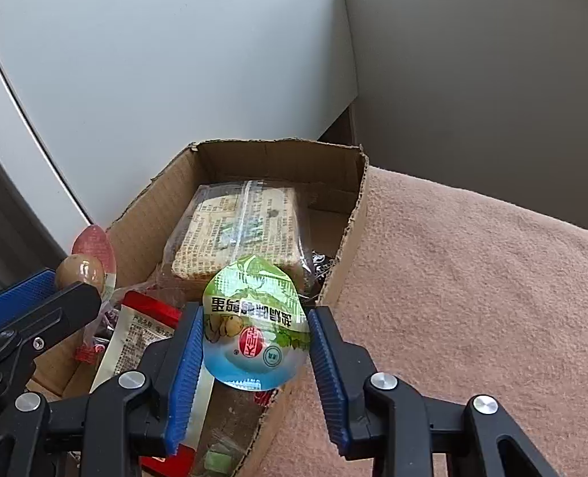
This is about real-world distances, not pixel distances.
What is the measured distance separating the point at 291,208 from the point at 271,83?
1.015ft

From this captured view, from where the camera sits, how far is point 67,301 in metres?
0.120

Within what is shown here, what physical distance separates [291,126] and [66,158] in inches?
14.61

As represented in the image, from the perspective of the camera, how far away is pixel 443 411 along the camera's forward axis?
72 millimetres

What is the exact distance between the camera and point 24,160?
21.4 cm

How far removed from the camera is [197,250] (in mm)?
213

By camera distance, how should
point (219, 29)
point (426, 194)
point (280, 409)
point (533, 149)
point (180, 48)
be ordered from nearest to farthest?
point (280, 409) < point (426, 194) < point (180, 48) < point (219, 29) < point (533, 149)

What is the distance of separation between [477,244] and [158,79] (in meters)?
0.334

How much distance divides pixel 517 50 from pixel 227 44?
0.512 meters

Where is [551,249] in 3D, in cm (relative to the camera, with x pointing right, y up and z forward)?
(21.1, -1.1, 22.8)

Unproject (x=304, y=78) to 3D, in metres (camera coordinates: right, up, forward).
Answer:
(0.022, 0.265, 0.540)

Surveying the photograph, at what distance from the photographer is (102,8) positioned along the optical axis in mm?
230

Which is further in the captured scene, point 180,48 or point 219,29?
point 219,29

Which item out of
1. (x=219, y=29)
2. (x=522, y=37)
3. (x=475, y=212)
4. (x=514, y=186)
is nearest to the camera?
(x=475, y=212)

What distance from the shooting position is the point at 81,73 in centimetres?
23.9

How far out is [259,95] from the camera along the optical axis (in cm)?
46.0

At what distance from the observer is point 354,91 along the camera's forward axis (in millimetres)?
715

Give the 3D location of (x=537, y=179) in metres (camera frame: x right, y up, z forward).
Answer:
(0.530, 0.117, 0.616)

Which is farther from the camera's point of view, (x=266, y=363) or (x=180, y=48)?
(x=180, y=48)

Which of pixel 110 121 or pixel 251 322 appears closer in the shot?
pixel 251 322

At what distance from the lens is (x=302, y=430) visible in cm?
18.0

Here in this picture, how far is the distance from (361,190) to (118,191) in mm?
237

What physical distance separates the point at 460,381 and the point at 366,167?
0.499 feet
